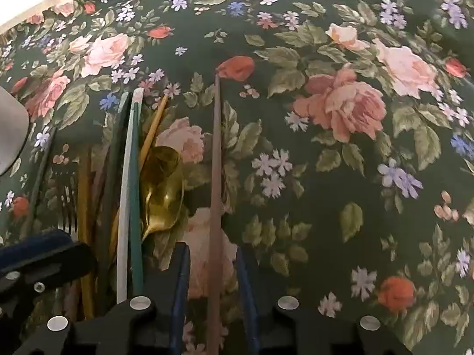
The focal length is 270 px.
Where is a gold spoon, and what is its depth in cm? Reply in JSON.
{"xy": [162, 172], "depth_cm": 15.0}
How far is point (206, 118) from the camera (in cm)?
16.8
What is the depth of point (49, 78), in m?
0.233
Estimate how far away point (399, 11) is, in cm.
14.7
